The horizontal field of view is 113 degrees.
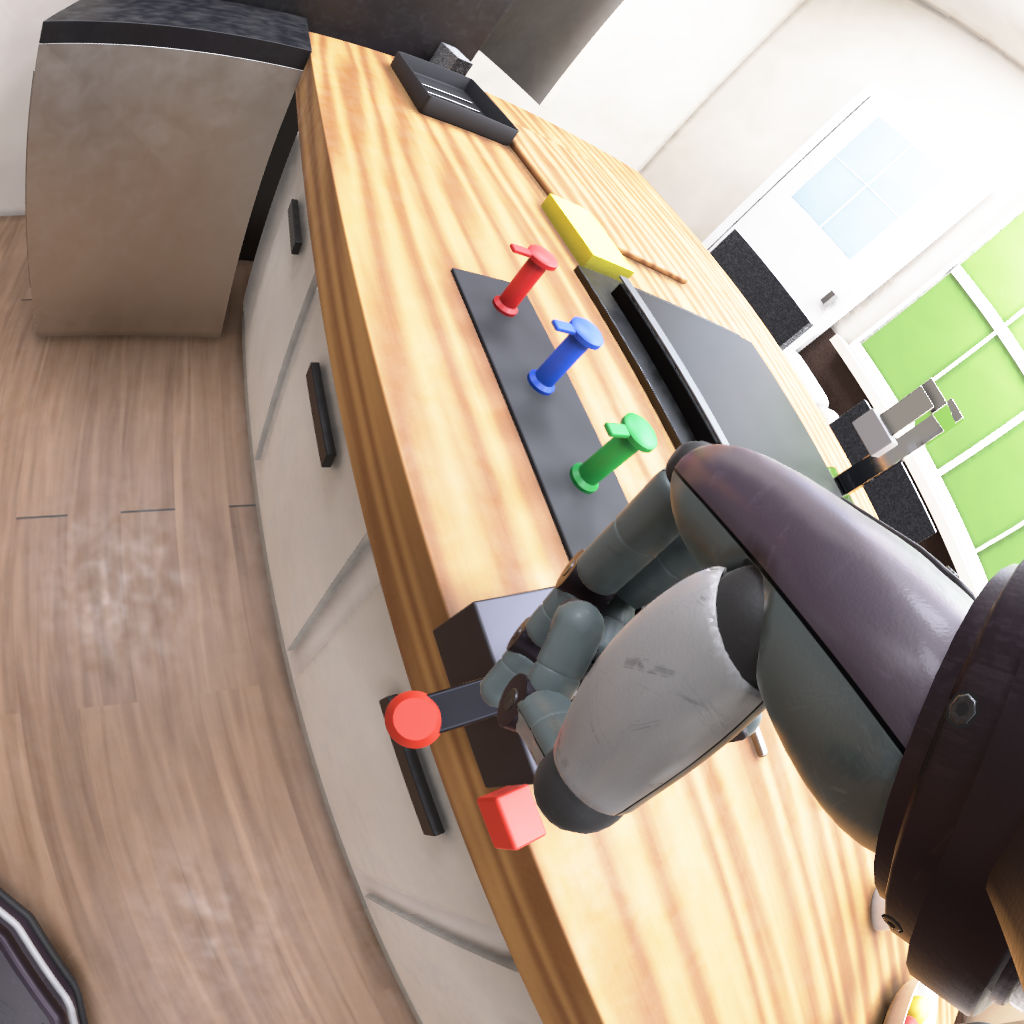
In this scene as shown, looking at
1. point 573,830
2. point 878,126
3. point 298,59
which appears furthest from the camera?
point 878,126

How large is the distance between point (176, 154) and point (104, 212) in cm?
23.5

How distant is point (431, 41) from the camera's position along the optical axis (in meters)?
1.048

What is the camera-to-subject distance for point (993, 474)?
1477 mm

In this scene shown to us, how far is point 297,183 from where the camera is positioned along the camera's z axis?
0.869 m

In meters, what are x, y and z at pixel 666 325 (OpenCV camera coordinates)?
(0.226, -0.273, 0.701)

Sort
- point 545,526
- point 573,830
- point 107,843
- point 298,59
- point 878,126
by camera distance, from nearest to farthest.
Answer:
point 573,830
point 545,526
point 107,843
point 298,59
point 878,126

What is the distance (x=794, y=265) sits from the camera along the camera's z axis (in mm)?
2112

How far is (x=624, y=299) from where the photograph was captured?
685 millimetres

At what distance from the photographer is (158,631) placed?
3.005ft

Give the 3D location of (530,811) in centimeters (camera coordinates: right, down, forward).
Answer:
(0.9, 13.9, 21.2)

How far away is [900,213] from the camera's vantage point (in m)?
1.621

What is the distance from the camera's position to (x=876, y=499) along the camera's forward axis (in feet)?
4.807

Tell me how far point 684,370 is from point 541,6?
1.857 m

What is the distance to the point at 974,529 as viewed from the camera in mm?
1558

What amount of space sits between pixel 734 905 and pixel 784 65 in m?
3.628

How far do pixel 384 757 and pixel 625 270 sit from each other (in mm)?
794

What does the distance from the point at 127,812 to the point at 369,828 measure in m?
0.548

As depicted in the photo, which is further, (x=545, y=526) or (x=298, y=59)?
(x=298, y=59)

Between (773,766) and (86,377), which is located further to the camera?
(86,377)

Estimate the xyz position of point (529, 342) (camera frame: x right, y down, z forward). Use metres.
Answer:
(0.018, -0.178, 0.525)

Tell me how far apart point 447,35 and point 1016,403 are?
2.459m

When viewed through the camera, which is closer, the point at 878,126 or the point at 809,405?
the point at 809,405
